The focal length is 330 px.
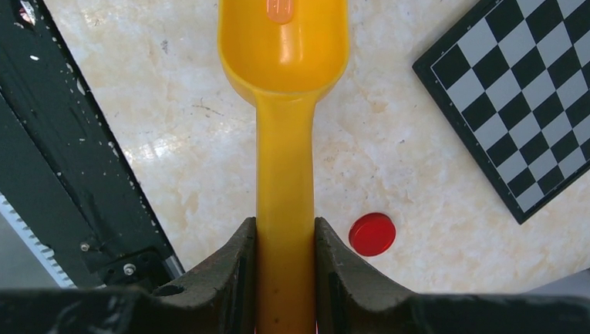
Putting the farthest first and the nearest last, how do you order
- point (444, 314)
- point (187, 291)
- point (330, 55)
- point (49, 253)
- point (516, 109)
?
point (516, 109) → point (49, 253) → point (330, 55) → point (187, 291) → point (444, 314)

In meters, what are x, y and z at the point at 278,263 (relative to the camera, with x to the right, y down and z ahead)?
(-0.006, 0.035, 0.121)

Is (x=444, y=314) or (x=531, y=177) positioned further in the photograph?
(x=531, y=177)

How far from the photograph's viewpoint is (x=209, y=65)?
0.325 m

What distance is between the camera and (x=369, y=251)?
1.483ft

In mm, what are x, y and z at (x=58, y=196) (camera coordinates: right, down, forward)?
(-241, 30, 337)

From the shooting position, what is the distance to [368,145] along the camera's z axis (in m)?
0.400

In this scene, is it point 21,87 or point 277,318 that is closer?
point 277,318

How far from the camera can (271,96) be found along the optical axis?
12.9 centimetres

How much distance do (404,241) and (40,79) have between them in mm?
464

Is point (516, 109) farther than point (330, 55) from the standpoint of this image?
Yes

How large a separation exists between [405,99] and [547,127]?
0.201m

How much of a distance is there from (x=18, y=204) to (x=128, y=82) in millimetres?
168

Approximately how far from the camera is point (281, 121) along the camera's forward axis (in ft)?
0.419

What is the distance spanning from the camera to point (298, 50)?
0.157 metres

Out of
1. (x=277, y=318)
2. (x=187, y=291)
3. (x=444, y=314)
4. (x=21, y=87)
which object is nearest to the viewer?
(x=444, y=314)

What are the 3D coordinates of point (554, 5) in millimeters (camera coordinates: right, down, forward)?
(276, -172, 355)

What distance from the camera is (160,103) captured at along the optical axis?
0.330 m

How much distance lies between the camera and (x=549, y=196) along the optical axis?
0.475 metres

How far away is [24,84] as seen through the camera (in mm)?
295

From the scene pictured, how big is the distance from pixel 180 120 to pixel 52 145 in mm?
122

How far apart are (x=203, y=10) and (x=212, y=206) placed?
0.672ft

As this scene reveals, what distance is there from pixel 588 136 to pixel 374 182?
301 mm
